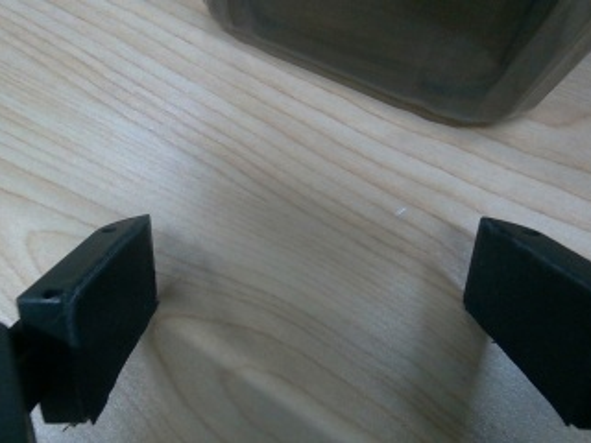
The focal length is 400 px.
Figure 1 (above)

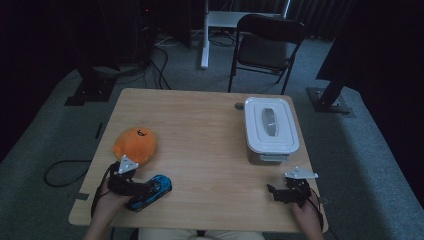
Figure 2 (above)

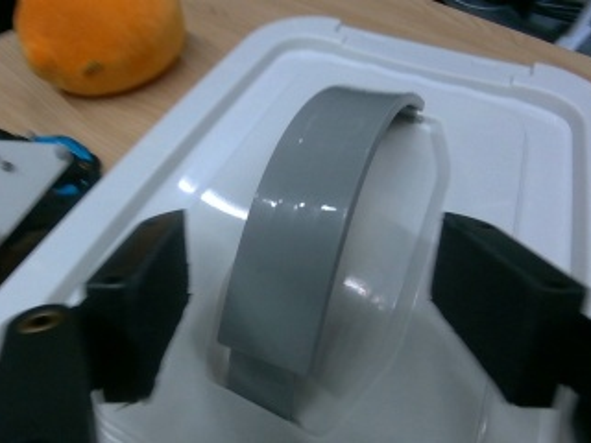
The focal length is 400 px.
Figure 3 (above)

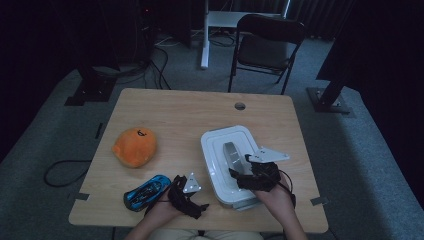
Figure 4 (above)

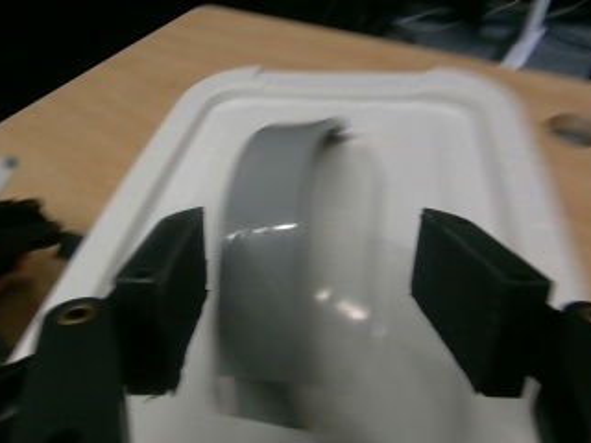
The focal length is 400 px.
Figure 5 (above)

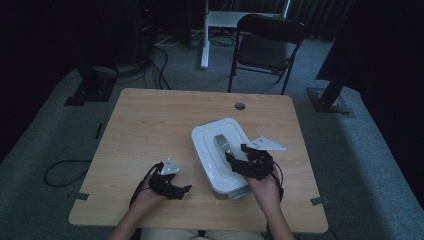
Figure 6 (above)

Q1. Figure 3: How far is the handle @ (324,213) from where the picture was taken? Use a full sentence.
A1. In camera coordinates, the handle @ (324,213) has a depth of 10 centimetres.

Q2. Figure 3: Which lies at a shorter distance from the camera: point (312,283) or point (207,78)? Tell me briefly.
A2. Depth-wise, of point (312,283) and point (207,78), the nearer is point (312,283).

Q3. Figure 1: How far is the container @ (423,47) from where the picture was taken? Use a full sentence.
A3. The container @ (423,47) has a depth from the camera of 12 centimetres.

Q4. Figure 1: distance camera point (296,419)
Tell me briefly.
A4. Point (296,419) lies at roughly 9 centimetres from the camera.

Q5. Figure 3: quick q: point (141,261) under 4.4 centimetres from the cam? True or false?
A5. False.

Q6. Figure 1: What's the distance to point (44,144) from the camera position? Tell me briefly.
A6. Along the camera's viewing axis, point (44,144) is 12 centimetres out.

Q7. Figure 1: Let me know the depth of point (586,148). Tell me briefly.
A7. The depth of point (586,148) is 13 centimetres.

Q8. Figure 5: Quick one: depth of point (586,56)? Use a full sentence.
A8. From where the picture was taken, point (586,56) is about 159 centimetres away.

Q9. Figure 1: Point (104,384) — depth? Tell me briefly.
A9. Measured from the camera, point (104,384) is 7 centimetres away.

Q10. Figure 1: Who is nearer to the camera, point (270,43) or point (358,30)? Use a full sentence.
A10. When point (270,43) and point (358,30) are compared by distance to the camera, the closer is point (358,30).

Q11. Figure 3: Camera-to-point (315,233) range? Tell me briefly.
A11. Point (315,233) lies at roughly 10 centimetres from the camera.

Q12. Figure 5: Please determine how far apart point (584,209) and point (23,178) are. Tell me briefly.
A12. Point (584,209) and point (23,178) sit about 50 centimetres from each other.

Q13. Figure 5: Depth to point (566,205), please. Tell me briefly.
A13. In camera coordinates, point (566,205) has a depth of 32 centimetres.

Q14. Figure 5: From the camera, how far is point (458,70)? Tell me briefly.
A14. The distance from the camera to point (458,70) is 45 centimetres.

